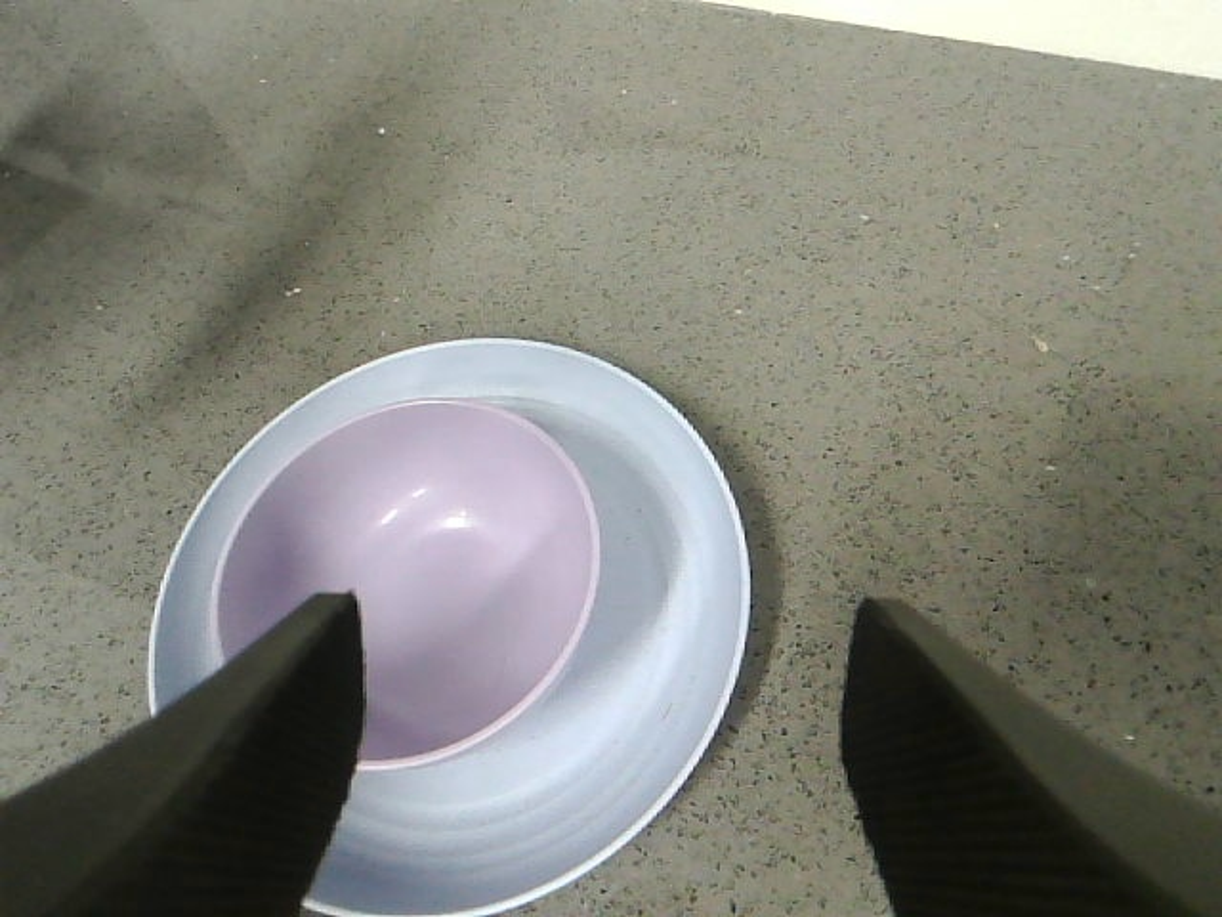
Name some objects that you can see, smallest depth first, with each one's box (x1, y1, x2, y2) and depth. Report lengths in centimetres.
light blue plate: [149, 338, 750, 915], 32.8 cm
pink bowl: [214, 401, 600, 768], 37.9 cm

